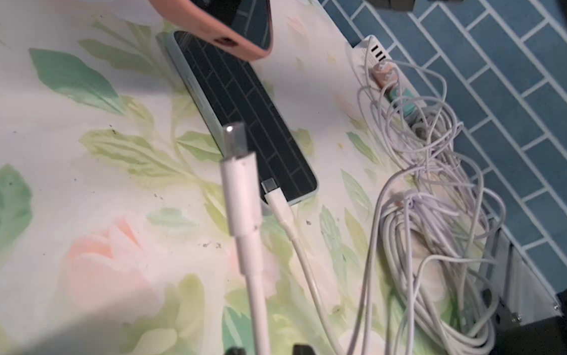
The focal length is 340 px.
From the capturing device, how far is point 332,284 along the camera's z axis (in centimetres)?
23.7

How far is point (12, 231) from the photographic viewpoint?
12.7 centimetres

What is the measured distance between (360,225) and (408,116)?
1.034ft

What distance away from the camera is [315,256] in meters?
0.24

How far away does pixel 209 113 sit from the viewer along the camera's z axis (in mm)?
227

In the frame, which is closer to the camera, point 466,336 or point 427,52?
point 466,336

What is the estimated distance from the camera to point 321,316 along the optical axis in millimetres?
208

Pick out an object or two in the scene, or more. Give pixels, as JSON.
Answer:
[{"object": "mint-edged phone", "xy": [246, 114]}]

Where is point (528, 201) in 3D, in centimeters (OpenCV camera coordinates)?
(39.3, 3.5, 56.5)

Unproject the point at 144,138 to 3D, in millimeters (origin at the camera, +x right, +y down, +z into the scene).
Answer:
(-80, -21, 188)

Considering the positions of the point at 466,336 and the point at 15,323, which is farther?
the point at 466,336

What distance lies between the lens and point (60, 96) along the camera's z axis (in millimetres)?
165

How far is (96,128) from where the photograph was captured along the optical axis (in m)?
0.17

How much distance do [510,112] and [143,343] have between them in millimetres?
604

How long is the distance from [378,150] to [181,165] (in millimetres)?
271

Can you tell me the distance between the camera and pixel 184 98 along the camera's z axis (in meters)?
0.23

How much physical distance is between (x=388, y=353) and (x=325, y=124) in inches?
7.74

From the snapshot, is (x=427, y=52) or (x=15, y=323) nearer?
(x=15, y=323)
